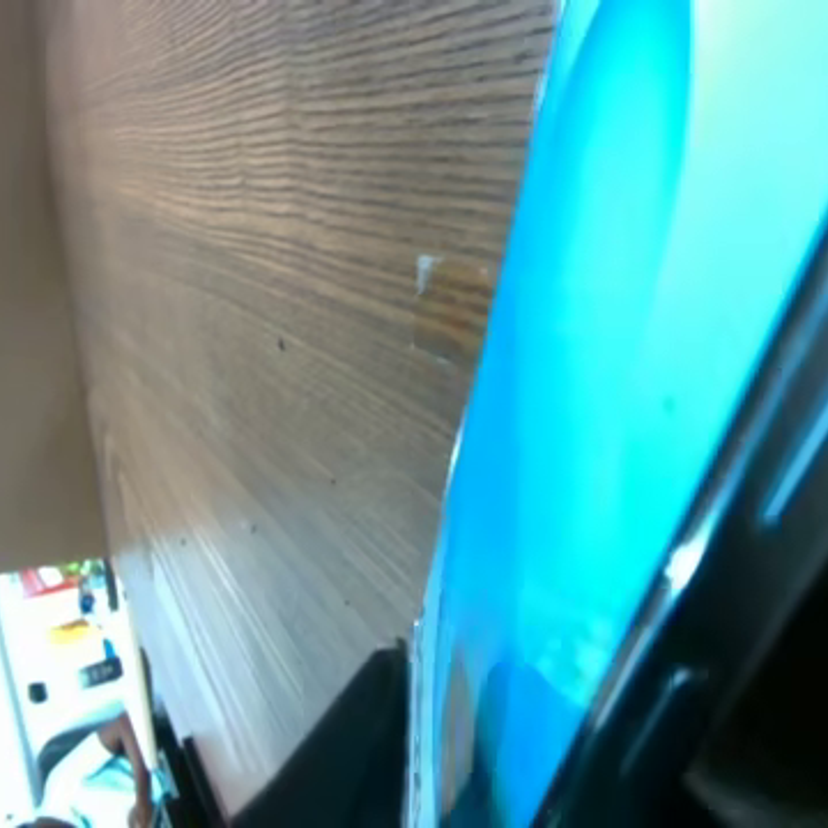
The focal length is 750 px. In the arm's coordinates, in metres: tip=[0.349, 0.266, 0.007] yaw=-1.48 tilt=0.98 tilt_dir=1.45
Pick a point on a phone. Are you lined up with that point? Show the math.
Phone: at (675, 346)
Where the gripper would land if lowered straight down: (597, 638)
Offset right in the image ≈ 0.025 m
Offset up in the image ≈ 0.047 m
Image right, in the arm's axes = (cos(yaw), sin(yaw)) = (cos(-1.48), sin(-1.48)) = (0.091, -0.996)
Image up, in the arm's axes = (-sin(yaw), cos(yaw)) = (0.996, 0.091)
Move = offset right × image right + offset up × image up = 0.025 × (0.091, -0.996) + 0.047 × (0.996, 0.091) = (0.049, -0.021) m
Goal = tip + move = (0.349, 0.266) + (0.049, -0.021) = (0.398, 0.245) m
Distance to move = √(0.049² + (-0.021)²) = 0.053 m
Lined up (within 0.02 m)? 0.053 ≥ 0.02, so no
